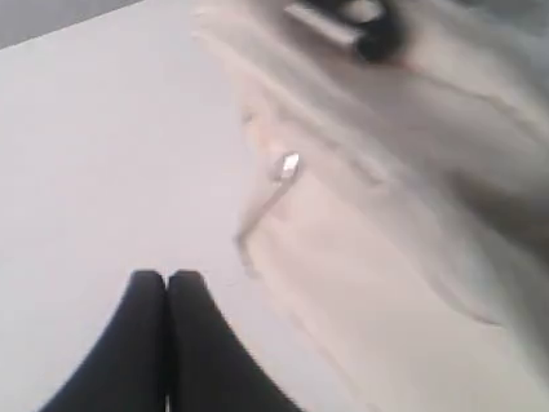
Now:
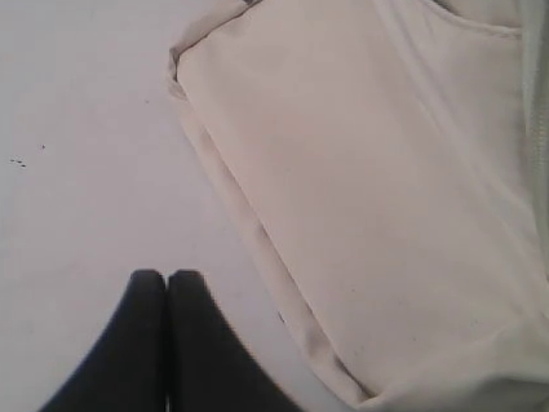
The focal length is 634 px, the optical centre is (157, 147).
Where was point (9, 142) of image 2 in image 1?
hidden
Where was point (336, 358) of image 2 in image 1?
out of view
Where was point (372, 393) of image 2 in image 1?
out of view
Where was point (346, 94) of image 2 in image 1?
[397, 278]
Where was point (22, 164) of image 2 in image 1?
hidden
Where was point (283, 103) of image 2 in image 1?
[347, 286]
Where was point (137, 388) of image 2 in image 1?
on the gripper
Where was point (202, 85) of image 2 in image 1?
[272, 271]
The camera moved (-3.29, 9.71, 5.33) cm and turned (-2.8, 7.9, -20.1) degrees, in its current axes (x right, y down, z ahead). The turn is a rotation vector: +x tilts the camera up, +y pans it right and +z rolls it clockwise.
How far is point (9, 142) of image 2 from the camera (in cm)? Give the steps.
In image 1: hidden, so can't triangulate
Estimated depth: about 32.5 cm
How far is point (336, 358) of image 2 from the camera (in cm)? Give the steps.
In image 1: out of view, so can't triangulate
Estimated depth: about 24.1 cm
